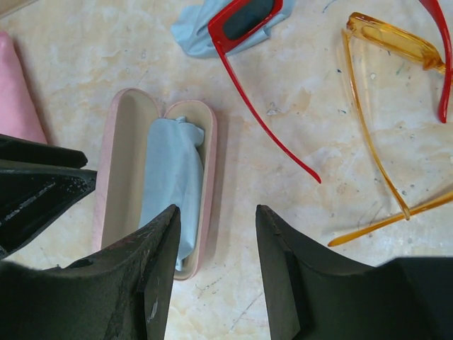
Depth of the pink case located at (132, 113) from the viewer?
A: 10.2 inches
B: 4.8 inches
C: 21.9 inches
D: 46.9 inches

A

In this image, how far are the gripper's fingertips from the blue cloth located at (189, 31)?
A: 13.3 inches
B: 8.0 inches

B

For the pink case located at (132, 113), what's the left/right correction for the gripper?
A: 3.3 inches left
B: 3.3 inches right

A

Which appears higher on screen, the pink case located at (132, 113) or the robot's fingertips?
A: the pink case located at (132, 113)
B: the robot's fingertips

A

